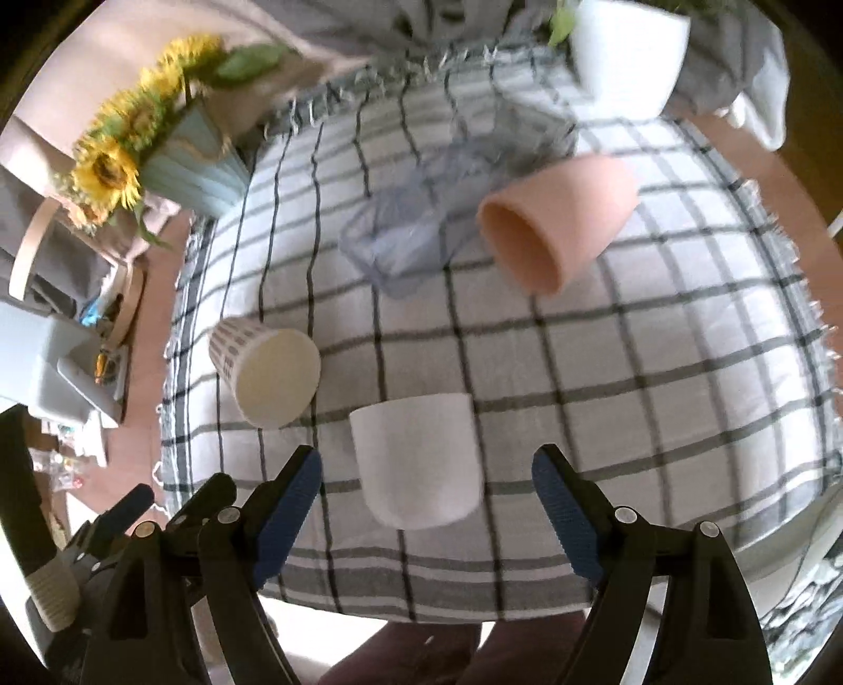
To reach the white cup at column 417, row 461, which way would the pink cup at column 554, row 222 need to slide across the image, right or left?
left
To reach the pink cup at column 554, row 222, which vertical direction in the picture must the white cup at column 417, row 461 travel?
up
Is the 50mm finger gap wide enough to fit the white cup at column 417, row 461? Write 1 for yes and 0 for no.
0
